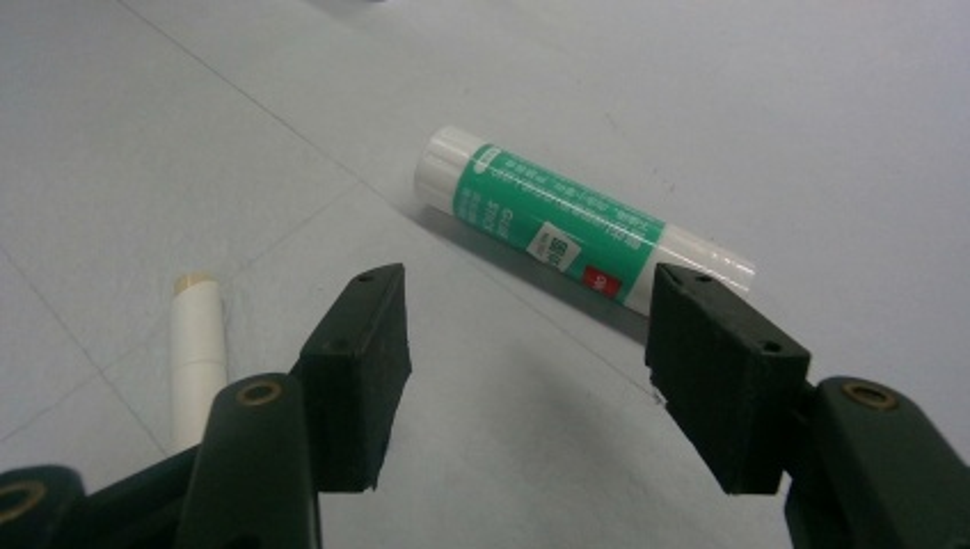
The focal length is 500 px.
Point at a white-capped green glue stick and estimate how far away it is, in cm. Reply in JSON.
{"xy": [579, 232], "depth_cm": 13.4}
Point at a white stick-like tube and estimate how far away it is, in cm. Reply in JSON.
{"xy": [197, 332], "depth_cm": 12.6}
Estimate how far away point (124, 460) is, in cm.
12.1
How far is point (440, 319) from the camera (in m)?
0.144
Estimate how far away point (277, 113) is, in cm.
18.7
